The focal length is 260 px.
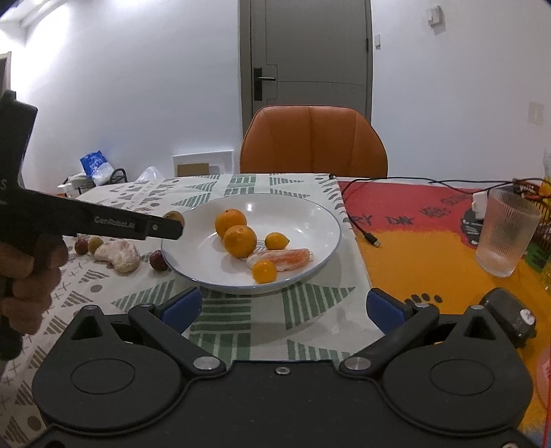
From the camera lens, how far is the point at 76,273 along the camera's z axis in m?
0.271

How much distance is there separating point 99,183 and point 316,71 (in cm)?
180.2

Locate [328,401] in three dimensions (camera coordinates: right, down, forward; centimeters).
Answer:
(1.0, 3.7, 4.4)

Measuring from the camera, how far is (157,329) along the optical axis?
0.227 feet

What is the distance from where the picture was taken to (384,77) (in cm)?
130.1

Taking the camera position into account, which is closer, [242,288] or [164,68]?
[242,288]

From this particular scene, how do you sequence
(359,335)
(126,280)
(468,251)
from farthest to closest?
1. (468,251)
2. (126,280)
3. (359,335)

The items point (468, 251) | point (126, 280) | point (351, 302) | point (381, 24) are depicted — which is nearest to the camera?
point (351, 302)

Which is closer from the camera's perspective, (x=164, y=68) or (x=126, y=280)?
(x=126, y=280)

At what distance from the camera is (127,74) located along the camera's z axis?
143.4cm

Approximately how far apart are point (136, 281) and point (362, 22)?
1.956 m

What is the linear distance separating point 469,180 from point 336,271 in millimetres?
762

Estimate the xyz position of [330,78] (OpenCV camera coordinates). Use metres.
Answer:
(0.324, -1.007, 1.515)

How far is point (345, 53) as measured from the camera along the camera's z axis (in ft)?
4.675

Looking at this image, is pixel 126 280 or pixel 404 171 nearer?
pixel 126 280

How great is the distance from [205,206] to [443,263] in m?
0.342

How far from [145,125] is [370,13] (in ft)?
6.057

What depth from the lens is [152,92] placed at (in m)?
1.526

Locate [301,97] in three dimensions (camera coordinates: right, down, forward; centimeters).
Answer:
(12.8, -87.9, 158.3)

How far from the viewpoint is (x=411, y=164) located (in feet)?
3.774

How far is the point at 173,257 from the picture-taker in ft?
0.844

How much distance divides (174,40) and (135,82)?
430 mm

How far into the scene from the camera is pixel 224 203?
0.373m
